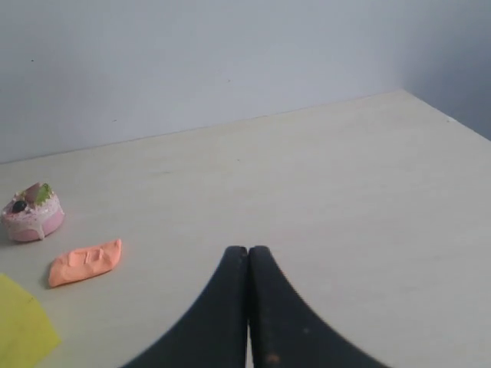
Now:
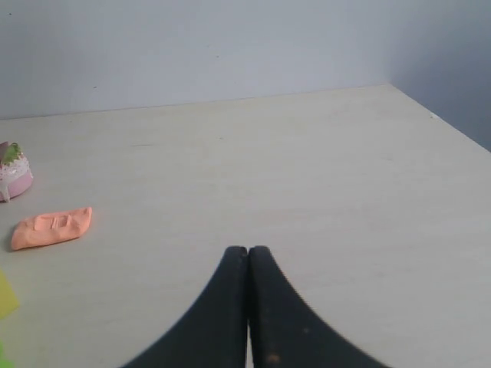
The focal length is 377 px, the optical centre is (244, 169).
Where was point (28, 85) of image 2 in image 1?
[53, 124]
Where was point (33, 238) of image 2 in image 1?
[68, 273]
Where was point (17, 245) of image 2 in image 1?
[54, 282]
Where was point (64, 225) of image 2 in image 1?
[97, 258]
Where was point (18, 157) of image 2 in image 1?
[49, 196]
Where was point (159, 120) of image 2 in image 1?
[177, 147]
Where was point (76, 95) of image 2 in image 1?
[98, 129]
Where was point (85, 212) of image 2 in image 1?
[115, 245]
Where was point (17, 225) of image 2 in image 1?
[53, 262]
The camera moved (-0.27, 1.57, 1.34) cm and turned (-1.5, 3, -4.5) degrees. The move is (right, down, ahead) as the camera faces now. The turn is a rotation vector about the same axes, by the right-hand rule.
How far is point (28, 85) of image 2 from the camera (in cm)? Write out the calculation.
Match in image 1: (53, 124)
Lens distortion: small
Without the rotation = (53, 124) rotated by (1.5, -3, 4.5) degrees = (31, 96)
Shift in y = 96 - 85 = 11 px
Pixels from centre = 96 - 169 = -73 px
Depth = (focal length * move down - pixels from centre * move ahead) / shift = (377 * 1.57 - (-73) * 1.34) / 11 = (591.89 - (-97.82)) / 11 = 689.71 / 11 = 62.7 cm
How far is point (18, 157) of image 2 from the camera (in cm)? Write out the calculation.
Match in image 1: (49, 196)
Lens distortion: small
Without the rotation = (49, 196) rotated by (1.5, -3, 4.5) degrees = (22, 170)
Shift in y = 170 - 157 = 13 px
Pixels from centre = 170 - 169 = 1 px
Depth = (focal length * move down - pixels from centre * move ahead) / shift = (377 * 1.57 - 1 * 1.34) / 13 = (591.89 - 1.34) / 13 = 590.55 / 13 = 45.4 cm
